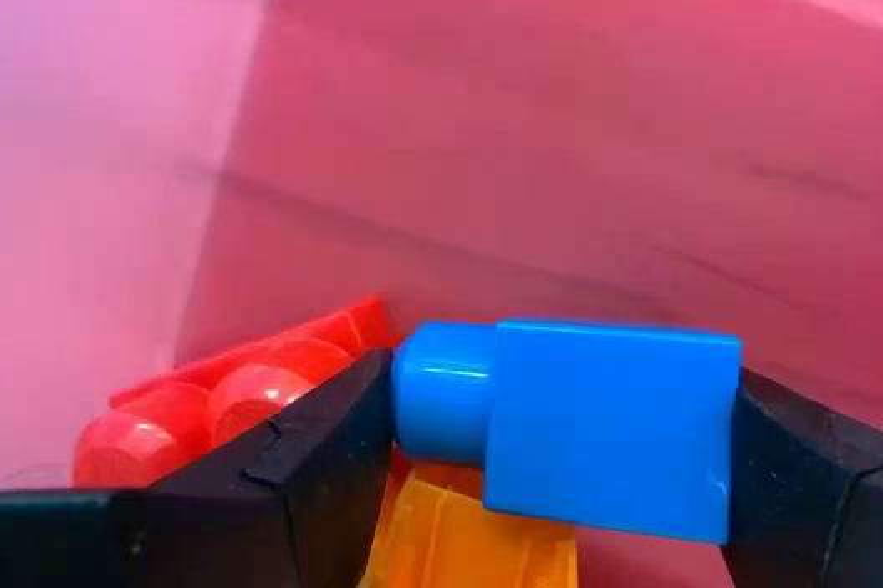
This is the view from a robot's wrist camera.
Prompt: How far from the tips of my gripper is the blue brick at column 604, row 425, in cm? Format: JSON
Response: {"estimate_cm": 2.5}

